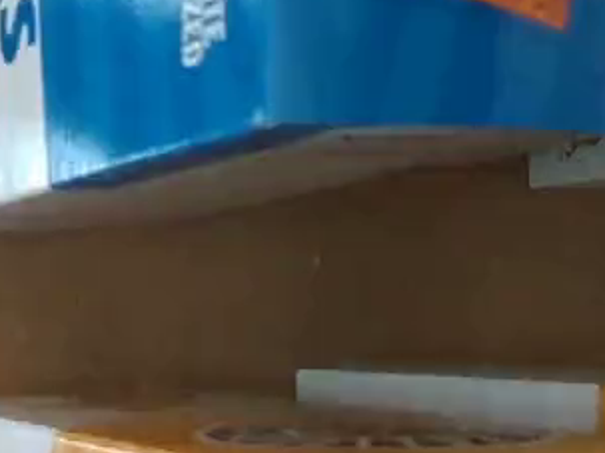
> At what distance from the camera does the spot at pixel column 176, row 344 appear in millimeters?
362 mm
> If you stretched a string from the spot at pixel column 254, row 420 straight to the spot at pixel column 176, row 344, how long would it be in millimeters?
150 mm
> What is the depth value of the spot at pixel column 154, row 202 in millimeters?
260 mm
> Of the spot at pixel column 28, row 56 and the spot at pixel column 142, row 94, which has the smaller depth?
the spot at pixel column 142, row 94
